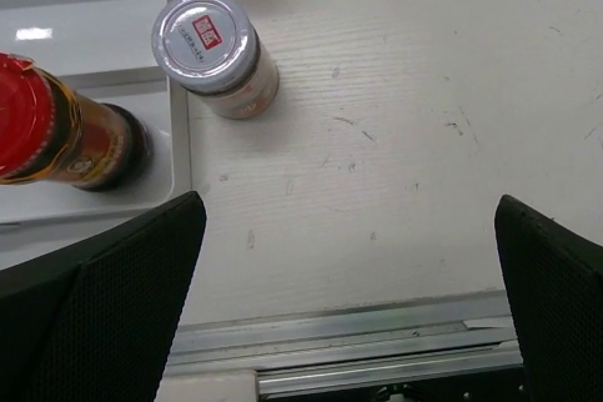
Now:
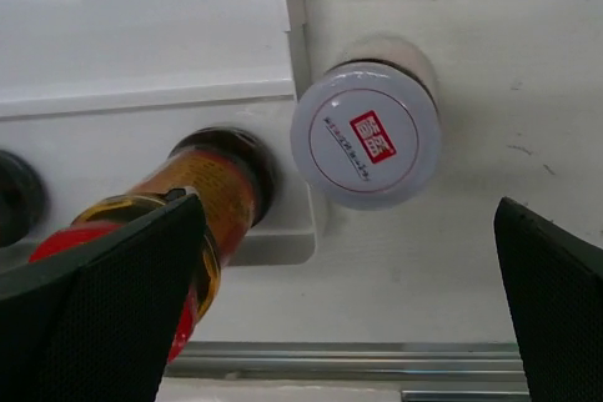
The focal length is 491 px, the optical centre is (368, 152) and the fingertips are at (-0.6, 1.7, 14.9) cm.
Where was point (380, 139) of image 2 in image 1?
[211, 33]
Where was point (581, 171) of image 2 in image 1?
[391, 135]
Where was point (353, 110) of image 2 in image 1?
[195, 15]
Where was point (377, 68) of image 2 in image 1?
out of view
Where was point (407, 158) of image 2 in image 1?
[228, 45]
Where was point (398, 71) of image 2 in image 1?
out of view
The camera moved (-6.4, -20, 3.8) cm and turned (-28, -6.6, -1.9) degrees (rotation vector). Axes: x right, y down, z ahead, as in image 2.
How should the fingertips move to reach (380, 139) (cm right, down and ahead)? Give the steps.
Match in image 1: (211, 33)
Lens distortion: small
Without the rotation = (211, 33) rotated by (28, 6.6, 1.9) degrees = (246, -280)
Shift in y = -280 - 139 = -419 px
Pixels from centre = -280 - 152 = -432 px
Depth = (focal length * move down - pixels from centre * move ahead) / shift = (491 * (-20) - (-432) * 3.8) / (-419) = (-9820 - (-1641.6)) / (-419) = -8178.4 / (-419) = 19.5 cm
Right of the camera = (x - centre x) * depth / focal length = (380 - 368) * 19.5 / 491 = 0.5 cm
Down from the camera = (y - centre y) * depth / focal length = (139 - 152) * 19.5 / 491 = -0.5 cm
Offset = (right, down, depth) - fingertips = (0.5, -0.5, 19.5) - (-0.6, 1.7, 14.9) = (1.1, -2.2, 4.6) cm
Would closing now pinch that exact spot? no
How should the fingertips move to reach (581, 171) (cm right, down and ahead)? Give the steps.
Match in image 1: (391, 135)
Lens distortion: small
Without the rotation = (391, 135) rotated by (28, 6.6, 1.9) degrees = (463, -132)
Shift in y = -132 - 171 = -303 px
Pixels from centre = -132 - 152 = -284 px
Depth = (focal length * move down - pixels from centre * move ahead) / shift = (491 * (-20) - (-284) * 3.8) / (-303) = (-9820 - (-1079.2)) / (-303) = -8740.8 / (-303) = 28.8 cm
Right of the camera = (x - centre x) * depth / focal length = (581 - 368) * 28.8 / 491 = 12.5 cm
Down from the camera = (y - centre y) * depth / focal length = (171 - 152) * 28.8 / 491 = 1.1 cm
Offset = (right, down, depth) - fingertips = (12.5, 1.1, 28.8) - (-0.6, 1.7, 14.9) = (13.1, -0.6, 13.9) cm
Would closing now pinch that exact spot? no
